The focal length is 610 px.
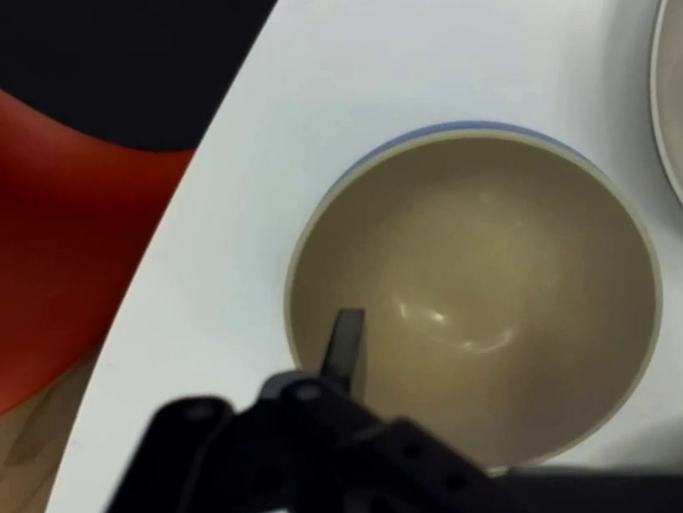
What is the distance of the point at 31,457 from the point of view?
683 millimetres

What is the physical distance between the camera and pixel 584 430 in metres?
0.242

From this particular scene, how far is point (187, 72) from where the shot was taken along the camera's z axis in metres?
0.657

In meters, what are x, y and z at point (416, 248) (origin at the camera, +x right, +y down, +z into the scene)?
(0.038, -0.004, 0.301)

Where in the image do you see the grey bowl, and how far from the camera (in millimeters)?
(466,133), 219 millimeters

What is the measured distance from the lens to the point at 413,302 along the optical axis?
311 mm

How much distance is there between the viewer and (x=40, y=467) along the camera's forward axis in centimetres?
68.0

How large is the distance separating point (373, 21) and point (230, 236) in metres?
0.137

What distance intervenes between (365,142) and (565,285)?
0.123 metres

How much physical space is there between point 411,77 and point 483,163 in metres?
0.069

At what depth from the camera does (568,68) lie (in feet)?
0.930

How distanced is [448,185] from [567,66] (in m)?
0.083

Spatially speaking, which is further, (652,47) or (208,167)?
(208,167)

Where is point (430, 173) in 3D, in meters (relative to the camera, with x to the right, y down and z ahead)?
(0.039, -0.036, 0.264)

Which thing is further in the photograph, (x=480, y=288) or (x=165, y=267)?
(x=165, y=267)

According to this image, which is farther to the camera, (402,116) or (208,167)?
(208,167)

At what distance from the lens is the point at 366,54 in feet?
0.979

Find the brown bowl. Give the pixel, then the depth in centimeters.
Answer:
(481, 243), 29.6 centimeters

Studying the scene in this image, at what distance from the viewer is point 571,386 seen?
26.1 cm
